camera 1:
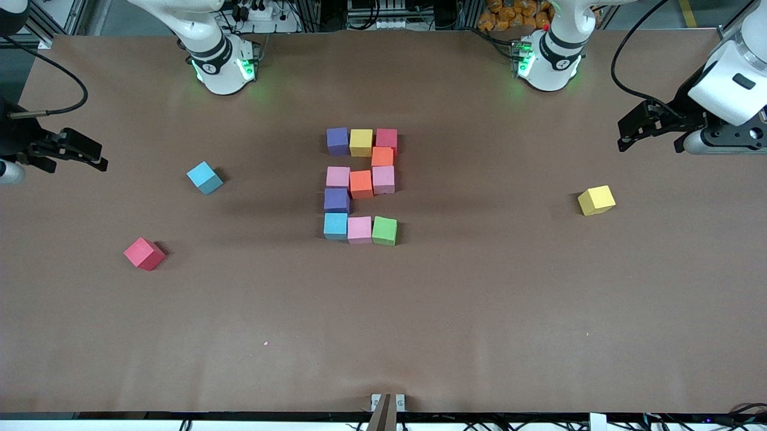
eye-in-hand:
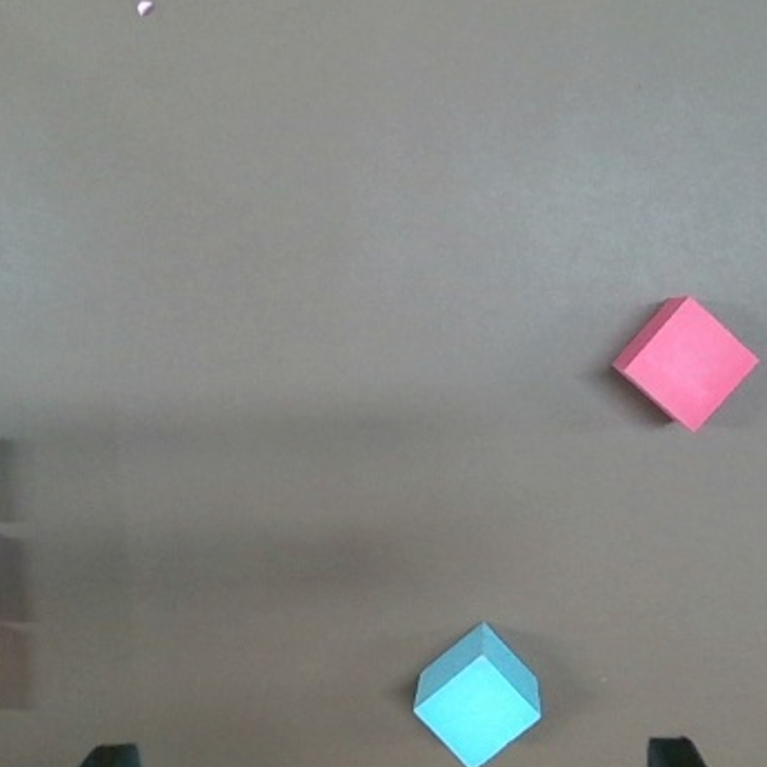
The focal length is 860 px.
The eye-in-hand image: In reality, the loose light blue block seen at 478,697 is 3.1 inches wide.
